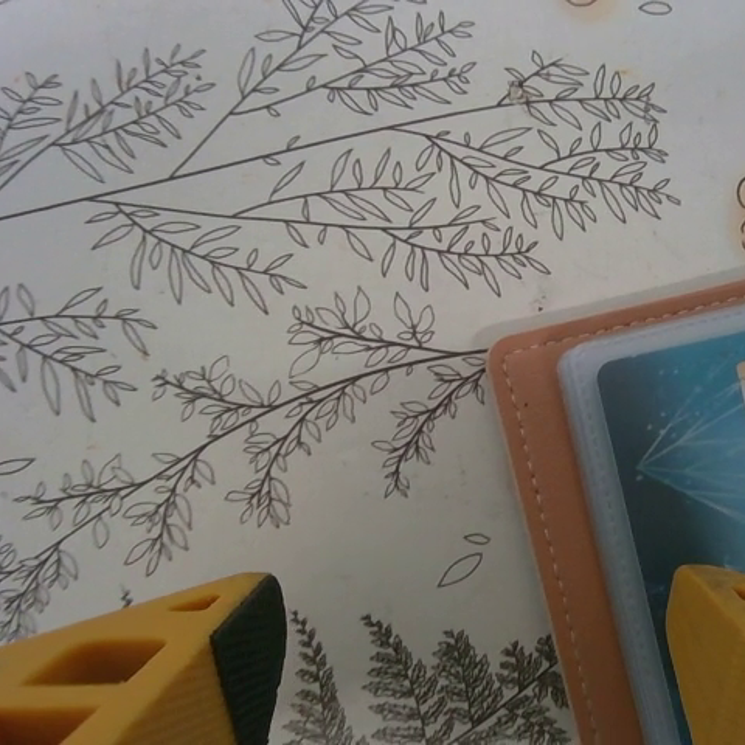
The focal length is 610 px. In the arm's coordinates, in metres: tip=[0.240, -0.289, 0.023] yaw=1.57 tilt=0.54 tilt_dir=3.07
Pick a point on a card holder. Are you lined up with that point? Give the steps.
Card holder: at (525, 360)
Going straight down, the gripper lands at: (471, 576)
Gap right in the image: about 0.010 m
Gap up in the image: about 0.038 m
Image right, in the arm's axes = (cos(yaw), sin(yaw)) = (cos(1.57), sin(1.57)) = (0.001, 1.000)
Image up, in the arm's axes = (-sin(yaw), cos(yaw)) = (-1.000, 0.001)
Move = gap right * image right + gap up * image up = 0.010 * (0.001, 1.000) + 0.038 * (-1.000, 0.001) = (-0.038, 0.010) m
New position = tip + move = (0.240, -0.289) + (-0.038, 0.010) = (0.202, -0.279) m
Distance to move = sqrt((-0.038)^2 + 0.010^2) = 0.039 m
Lined up (within 0.02 m)? 0.039 >= 0.02, so no
